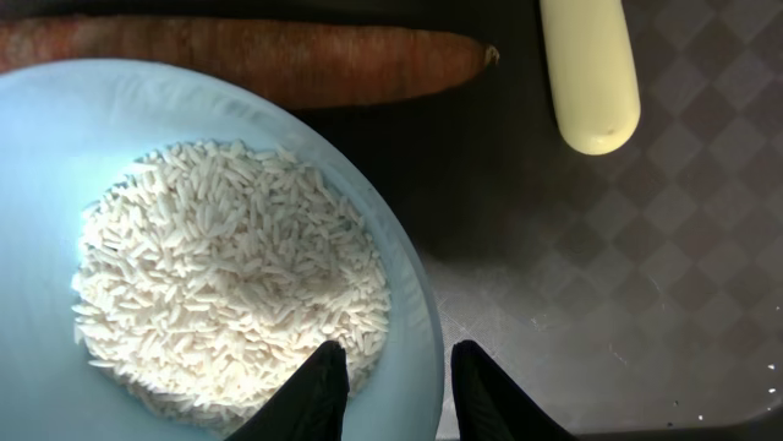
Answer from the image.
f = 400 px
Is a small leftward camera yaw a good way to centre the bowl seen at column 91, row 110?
Yes
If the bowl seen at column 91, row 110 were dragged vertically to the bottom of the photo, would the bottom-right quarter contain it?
No
